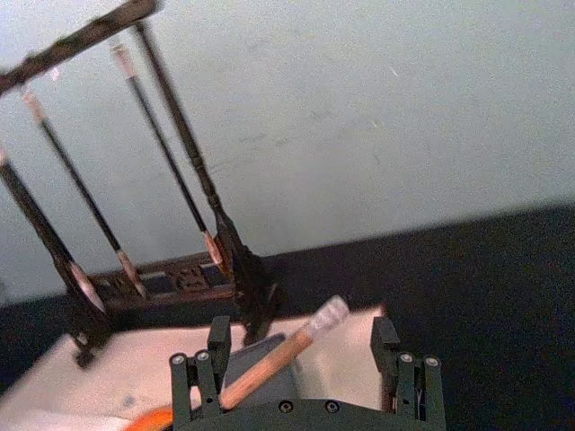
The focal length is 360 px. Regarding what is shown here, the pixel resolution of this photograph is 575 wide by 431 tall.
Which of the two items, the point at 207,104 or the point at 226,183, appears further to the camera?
the point at 226,183

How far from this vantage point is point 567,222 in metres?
0.38

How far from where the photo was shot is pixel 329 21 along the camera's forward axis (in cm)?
39.3

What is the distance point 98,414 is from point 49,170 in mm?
419

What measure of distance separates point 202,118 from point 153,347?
0.31 m

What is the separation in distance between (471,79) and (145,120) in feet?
1.39

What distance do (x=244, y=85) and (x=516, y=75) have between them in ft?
1.01

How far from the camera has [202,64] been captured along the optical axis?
1.478 ft

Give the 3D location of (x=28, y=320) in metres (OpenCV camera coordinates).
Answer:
(-0.498, 0.202, 0.678)

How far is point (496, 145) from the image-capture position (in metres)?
0.41

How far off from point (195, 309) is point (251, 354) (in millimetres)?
212

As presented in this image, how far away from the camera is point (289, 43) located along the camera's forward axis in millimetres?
414

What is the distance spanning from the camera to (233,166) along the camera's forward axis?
511mm

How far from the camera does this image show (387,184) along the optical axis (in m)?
0.47

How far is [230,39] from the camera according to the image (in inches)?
16.84

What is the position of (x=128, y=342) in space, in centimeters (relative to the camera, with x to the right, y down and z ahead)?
(-21.3, 17.2, 47.8)

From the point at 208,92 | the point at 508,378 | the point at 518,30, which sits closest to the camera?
the point at 508,378

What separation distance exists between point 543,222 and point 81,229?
0.71m

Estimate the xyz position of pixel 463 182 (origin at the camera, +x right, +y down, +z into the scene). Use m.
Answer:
(0.224, -0.042, 0.443)

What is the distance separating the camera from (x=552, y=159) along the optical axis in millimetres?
406

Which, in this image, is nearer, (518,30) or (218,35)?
(518,30)

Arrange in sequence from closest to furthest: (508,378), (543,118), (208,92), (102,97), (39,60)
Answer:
(508,378), (39,60), (543,118), (208,92), (102,97)

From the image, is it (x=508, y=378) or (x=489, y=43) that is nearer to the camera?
(x=508, y=378)
